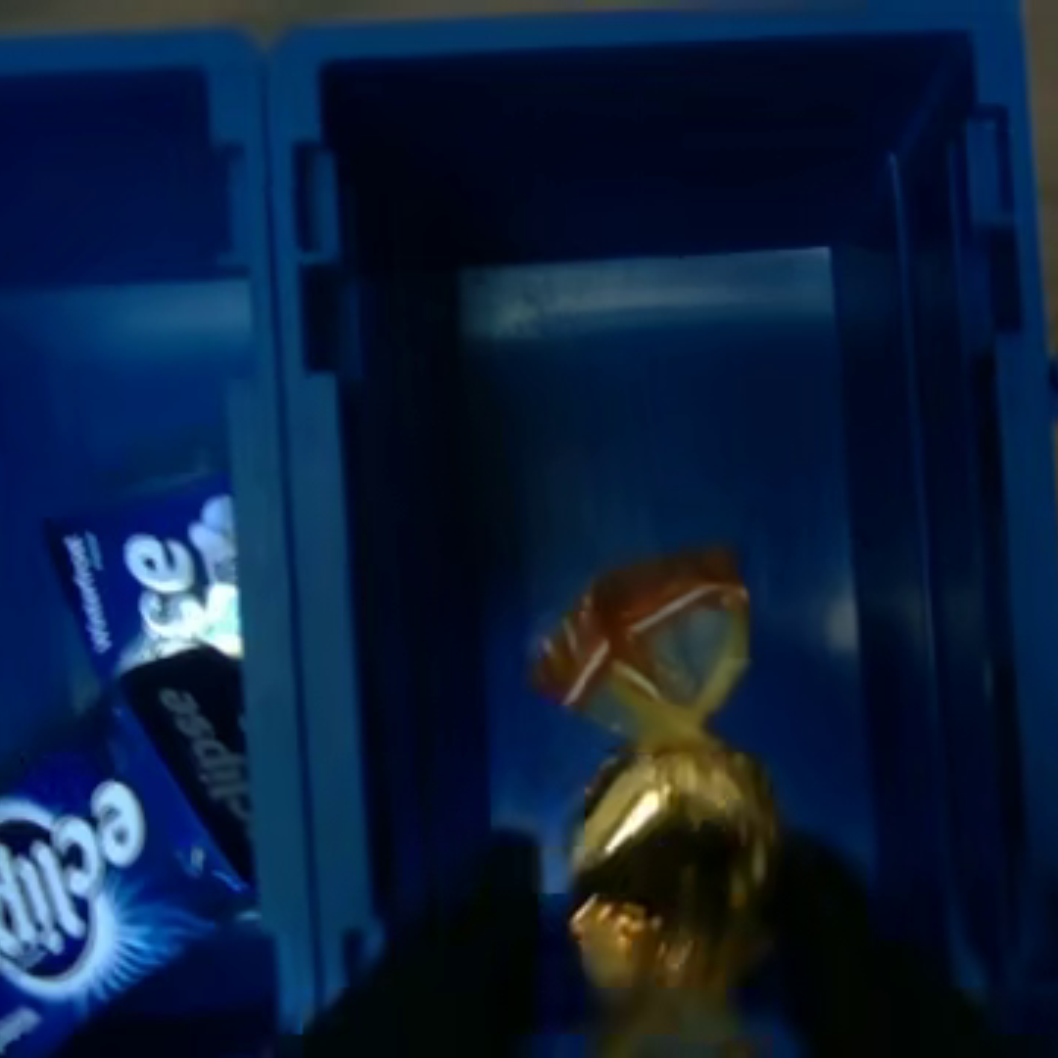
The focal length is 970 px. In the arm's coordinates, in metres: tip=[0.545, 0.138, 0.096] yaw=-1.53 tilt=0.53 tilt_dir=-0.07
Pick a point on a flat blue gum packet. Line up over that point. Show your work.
Flat blue gum packet: at (124, 794)
Going straight down, the gripper lands at: (676, 833)
Offset right in the picture ≈ -0.081 m
Offset up in the picture ≈ -0.010 m (measured parallel to the ground, though from here the point appears above the landing spot)
Picture right, in the arm's axes = (cos(yaw), sin(yaw)) = (cos(-1.53), sin(-1.53)) = (0.041, -0.999)
Picture up, in the arm's axes = (-sin(yaw), cos(yaw)) = (0.999, 0.041)
Move = offset right · picture right + offset up · picture up = -0.081 · (0.041, -0.999) + (-0.010) · (0.999, 0.041) = (-0.013, 0.081) m
Target = tip + move = (0.545, 0.138) + (-0.013, 0.081) = (0.532, 0.219) m
Length of the move = √((-0.013)² + 0.081²) = 0.082 m
Lined up to begin with (within 0.02 m)? 0.082 ≥ 0.02, so no
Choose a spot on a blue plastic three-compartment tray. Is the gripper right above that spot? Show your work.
Blue plastic three-compartment tray: at (1003, 530)
Going straight down, the gripper lands at: (676, 833)
Offset right in the picture ≈ 0.043 m
Offset up in the picture ≈ 0.033 m
Picture right, in the arm's axes = (cos(yaw), sin(yaw)) = (cos(-1.53), sin(-1.53)) = (0.041, -0.999)
Picture up, in the arm's axes = (-sin(yaw), cos(yaw)) = (0.999, 0.041)
Move = offset right · picture right + offset up · picture up = 0.043 · (0.041, -0.999) + 0.033 · (0.999, 0.041) = (0.035, -0.042) m
Target = tip + move = (0.545, 0.138) + (0.035, -0.042) = (0.580, 0.096) m
Length of the move = √(0.035² + (-0.042)²) = 0.055 m
Lined up (within 0.02 m)? 0.055 ≥ 0.02, so no
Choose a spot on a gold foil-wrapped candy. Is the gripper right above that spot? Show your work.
Gold foil-wrapped candy: at (677, 839)
Going straight down, the gripper lands at: (676, 833)
Offset right in the picture ≈ -0.002 m
Offset up in the picture ≈ 0.004 m
Picture right, in the arm's axes = (cos(yaw), sin(yaw)) = (cos(-1.53), sin(-1.53)) = (0.041, -0.999)
Picture up, in the arm's axes = (-sin(yaw), cos(yaw)) = (0.999, 0.041)
Move = offset right · picture right + offset up · picture up = -0.002 · (0.041, -0.999) + 0.004 · (0.999, 0.041) = (0.004, 0.002) m
Target = tip + move = (0.545, 0.138) + (0.004, 0.002) = (0.549, 0.140) m
Length of the move = √(0.004² + 0.002²) = 0.004 m
Lined up (within 0.02 m)? 0.004 < 0.02, so yes
